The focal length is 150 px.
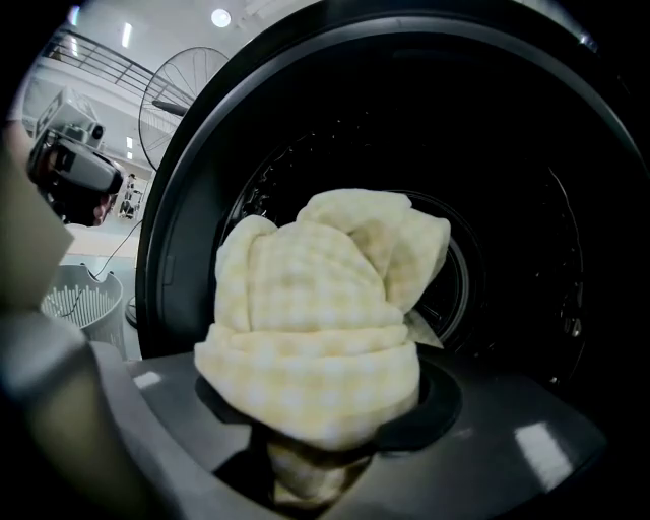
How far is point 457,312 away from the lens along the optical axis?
368 millimetres

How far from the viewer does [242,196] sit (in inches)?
10.37

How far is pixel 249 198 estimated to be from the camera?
0.896ft

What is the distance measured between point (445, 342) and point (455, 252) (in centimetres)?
27.5

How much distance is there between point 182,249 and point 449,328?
65.9cm

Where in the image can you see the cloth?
[326, 315]

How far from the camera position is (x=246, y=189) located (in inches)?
10.40

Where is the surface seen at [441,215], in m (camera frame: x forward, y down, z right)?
(0.393, -0.145, 0.355)

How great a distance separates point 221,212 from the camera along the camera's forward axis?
0.239 metres

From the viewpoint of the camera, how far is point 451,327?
1.205ft

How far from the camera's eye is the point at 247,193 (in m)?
0.268

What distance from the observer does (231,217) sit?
0.840 feet

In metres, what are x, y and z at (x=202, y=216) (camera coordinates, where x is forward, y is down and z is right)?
(0.210, -0.077, -0.202)
